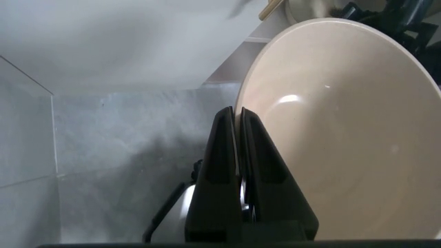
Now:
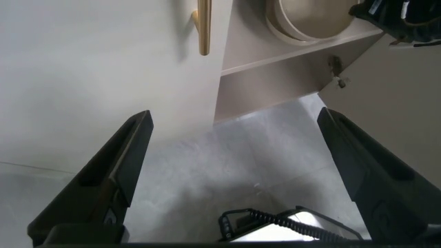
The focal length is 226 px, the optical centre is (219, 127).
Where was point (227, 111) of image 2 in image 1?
[215, 75]
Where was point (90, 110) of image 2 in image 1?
[131, 35]
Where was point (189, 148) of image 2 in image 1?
[168, 100]
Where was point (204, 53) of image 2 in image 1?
[262, 18]
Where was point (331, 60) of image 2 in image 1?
hidden
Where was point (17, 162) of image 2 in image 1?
[20, 65]
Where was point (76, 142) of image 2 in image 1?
[90, 62]
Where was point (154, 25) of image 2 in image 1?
out of view
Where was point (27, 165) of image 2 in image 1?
[26, 71]
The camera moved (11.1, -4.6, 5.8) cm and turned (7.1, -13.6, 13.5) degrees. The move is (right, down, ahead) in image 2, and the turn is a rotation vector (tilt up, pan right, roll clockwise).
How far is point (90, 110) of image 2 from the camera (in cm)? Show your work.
In image 1: (131, 35)
Lens distortion: small
With the camera's turn undone = (131, 35) rotated by (-7.1, 13.6, -13.5) degrees = (176, 86)
Disparity in x = 176 − 90 = 86 px
Pixels from centre = 176 − 219 = -43 px
Depth = (focal length × move right − pixels from centre × move ahead) / disparity = (226 × 11.1 − (-43) × 5.8) / 86 = (2508.6 − (-249.4)) / 86 = 2758 / 86 = 32.1 cm
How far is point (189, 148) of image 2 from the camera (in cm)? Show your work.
In image 1: (168, 100)
Lens distortion: small
With the camera's turn undone = (168, 100) rotated by (-7.1, 13.6, -13.5) degrees = (221, 134)
Disparity in x = 221 − 189 = 32 px
Pixels from centre = 221 − 219 = 2 px
Depth = (focal length × move right − pixels from centre × move ahead) / disparity = (226 × 11.1 − 2 × 5.8) / 32 = (2508.6 − 11.6) / 32 = 2497 / 32 = 78.0 cm
